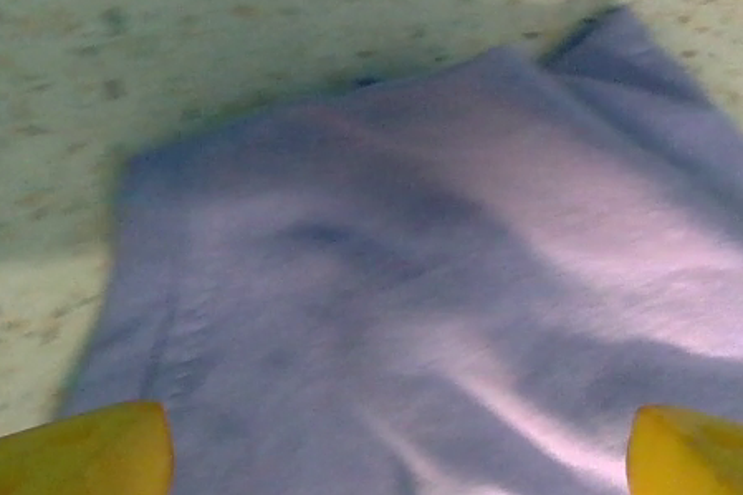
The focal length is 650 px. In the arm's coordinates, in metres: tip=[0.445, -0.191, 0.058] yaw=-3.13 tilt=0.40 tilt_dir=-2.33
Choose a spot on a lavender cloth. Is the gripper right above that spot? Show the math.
Lavender cloth: at (401, 303)
Where the gripper would land: (340, 330)
Error right in the image ≈ 0.013 m
Error up in the image ≈ 0.005 m
Image right, in the arm's axes = (cos(yaw), sin(yaw)) = (cos(-3.13), sin(-3.13)) = (-1.000, -0.012)
Image up, in the arm's axes = (-sin(yaw), cos(yaw)) = (0.012, -1.000)
Move = error right × image right + error up × image up = 0.013 × (-1.000, -0.012) + 0.005 × (0.012, -1.000) = (-0.013, -0.005) m
Target = tip + move = (0.445, -0.191) + (-0.013, -0.005) = (0.432, -0.196) m
Distance to move = √((-0.013)² + (-0.005)²) = 0.014 m
Lined up (within 0.02 m)? 0.014 < 0.02, so yes
